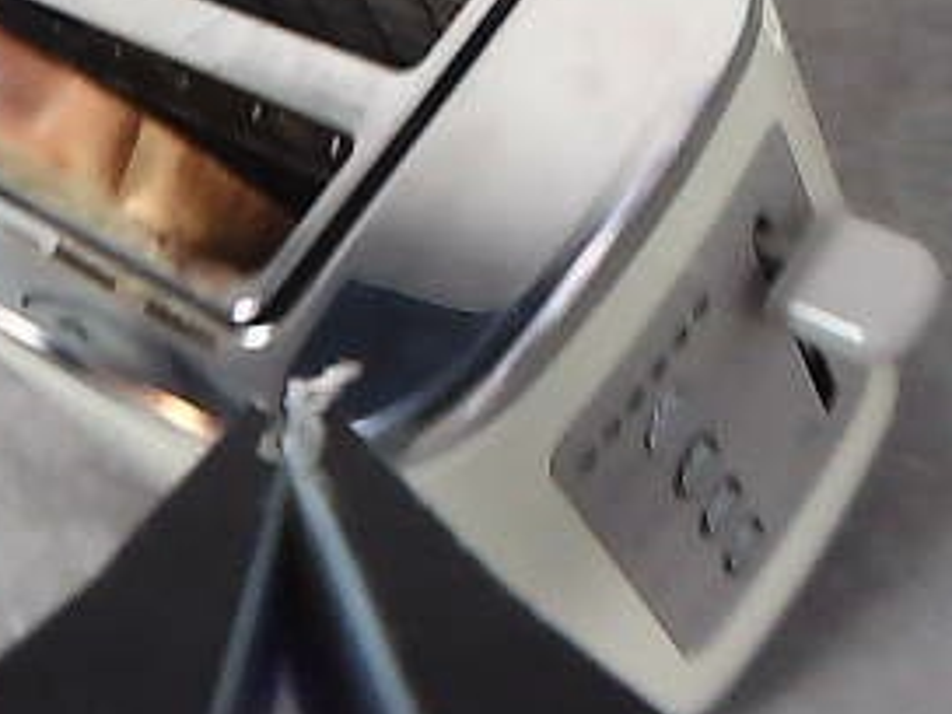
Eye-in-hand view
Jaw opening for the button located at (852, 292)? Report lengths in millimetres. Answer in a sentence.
The real-world width of the button located at (852, 292) is close to 27 mm.
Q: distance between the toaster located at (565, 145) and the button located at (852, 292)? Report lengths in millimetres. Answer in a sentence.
The direct distance between the toaster located at (565, 145) and the button located at (852, 292) works out to 63 mm.
